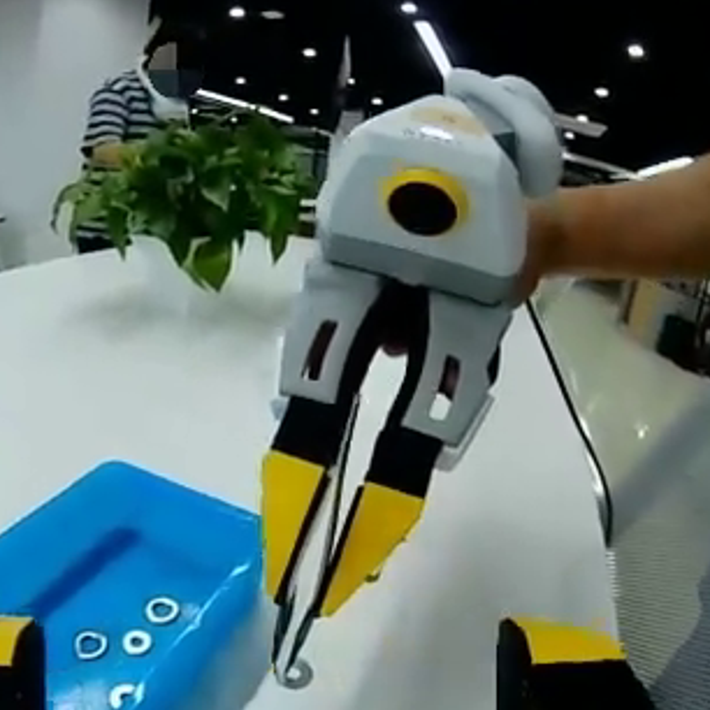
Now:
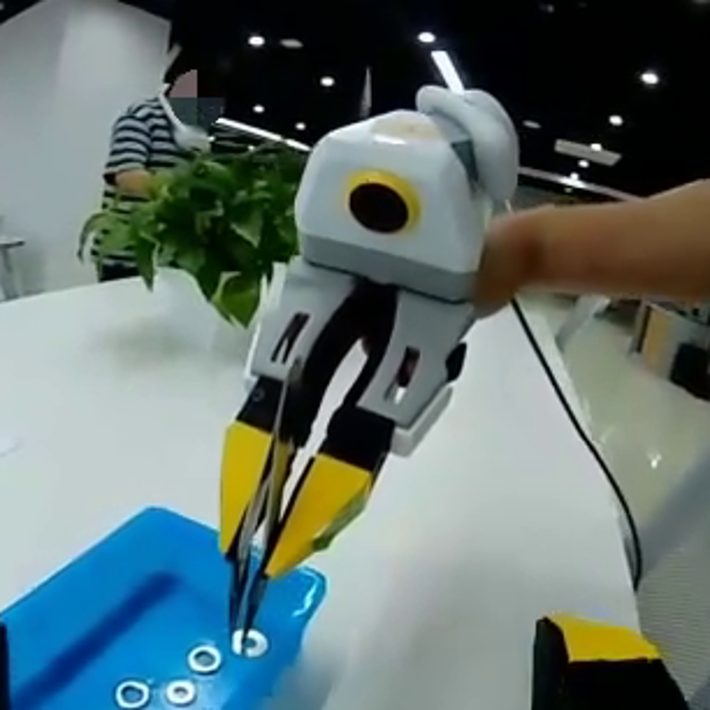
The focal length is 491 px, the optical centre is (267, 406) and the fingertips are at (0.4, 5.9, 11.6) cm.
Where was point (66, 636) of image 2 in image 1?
[27, 590]
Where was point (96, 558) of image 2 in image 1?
[55, 511]
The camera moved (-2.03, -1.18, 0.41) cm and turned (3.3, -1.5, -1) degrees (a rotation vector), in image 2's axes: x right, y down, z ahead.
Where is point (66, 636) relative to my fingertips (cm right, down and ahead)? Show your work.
Same point in image 1: (27, 590)
Lens distortion: too large to triangulate
Depth ≈ 23.5 cm
Right of the camera ≈ -11.2 cm
Down from the camera ≈ 12.8 cm
From the fingertips = (right, down, depth) - fingertips = (-11.2, 12.8, 23.5) - (0.4, 5.9, 11.6) = (-11.6, 6.9, 11.9) cm
Would closing now pinch that exact spot? no
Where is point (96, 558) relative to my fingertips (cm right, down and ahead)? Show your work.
Same point in image 1: (55, 511)
Lens distortion: too large to triangulate
Depth ≈ 25.4 cm
Right of the camera ≈ -9.6 cm
Down from the camera ≈ 8.5 cm
From the fingertips = (right, down, depth) - fingertips = (-9.6, 8.5, 25.4) - (0.4, 5.9, 11.6) = (-10.0, 2.6, 13.8) cm
Would closing now pinch that exact spot? no
